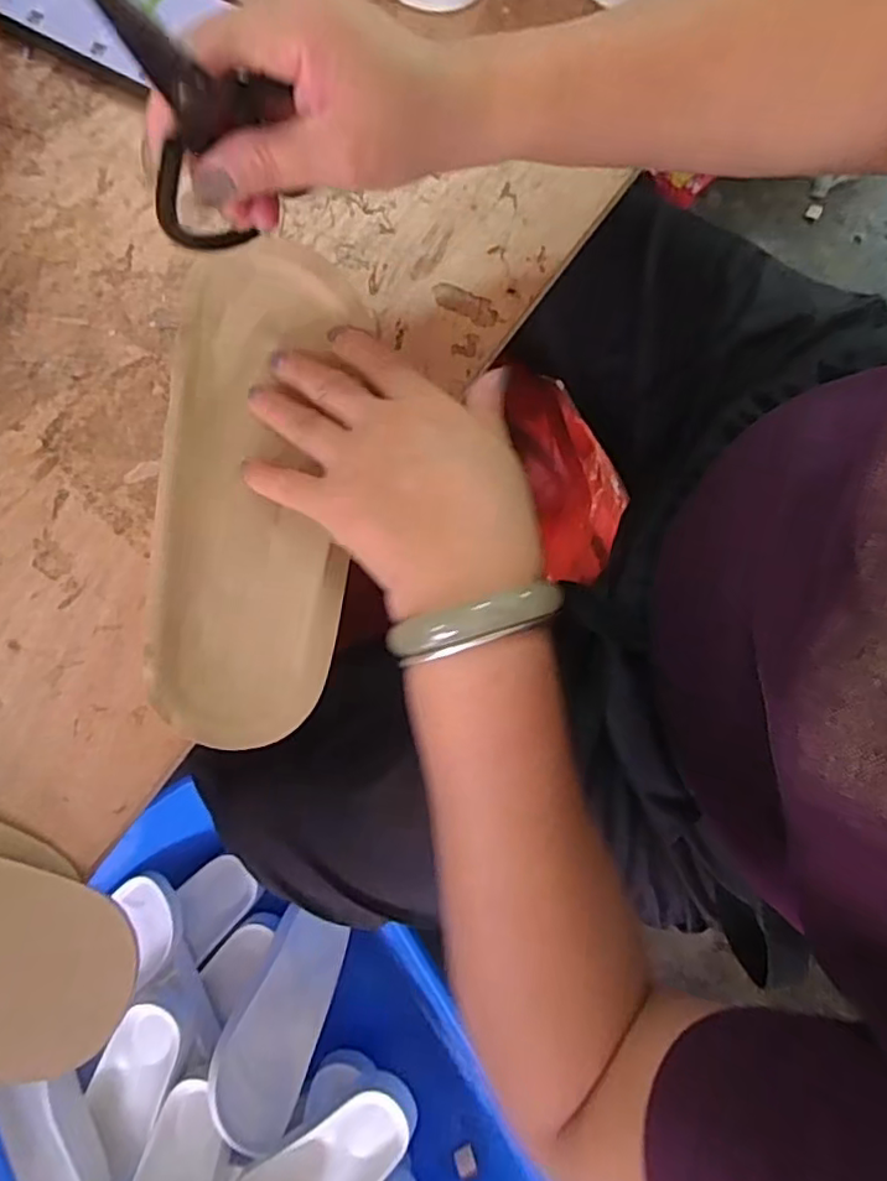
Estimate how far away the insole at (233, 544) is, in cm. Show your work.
Opposite edges: (272, 238), (233, 752)
Actual size ≈ 24.9 cm
Apparent size = √((272 - 233)² + (752 - 238)²) = 515 px
Focal length ≈ 690 px
Depth = focal length × actual size / apparent size = 690 × 24.9 / 515 = 33.4 cm
